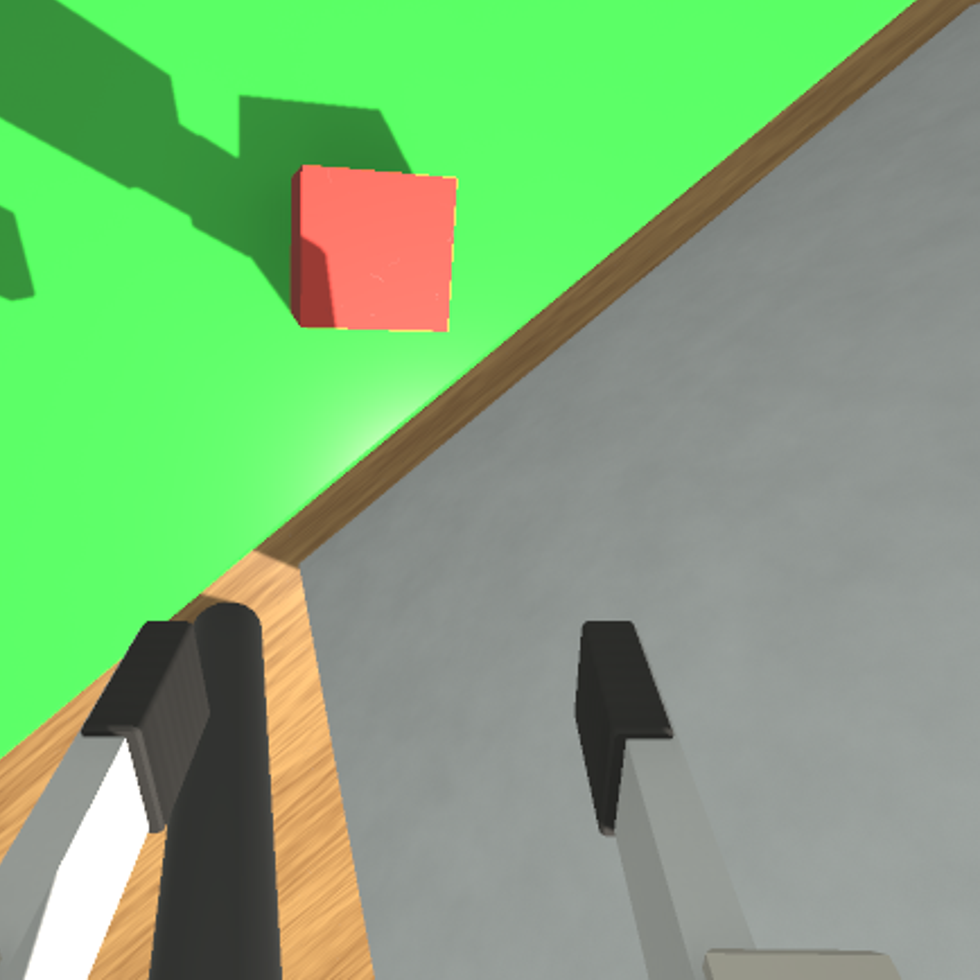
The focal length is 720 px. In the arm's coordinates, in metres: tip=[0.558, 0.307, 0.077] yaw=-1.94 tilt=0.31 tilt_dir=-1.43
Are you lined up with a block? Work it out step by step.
Block: at (371, 249)
Going straight down, the gripper lands at: (312, 449)
Offset right in the picture ≈ 0.015 m
Offset up in the picture ≈ 0.064 m
Picture right, in the arm's axes = (cos(yaw), sin(yaw)) = (cos(-1.94), sin(-1.94)) = (-0.361, -0.933)
Picture up, in the arm's axes = (-sin(yaw), cos(yaw)) = (0.933, -0.361)
Move = offset right × picture right + offset up × picture up = 0.015 × (-0.361, -0.933) + 0.064 × (0.933, -0.361) = (0.054, -0.037) m
Goal = tip + move = (0.558, 0.307) + (0.054, -0.037) = (0.612, 0.270) m
Length of the move = √(0.054² + (-0.037)²) = 0.065 m
Lined up (within 0.02 m)? 0.065 ≥ 0.02, so no
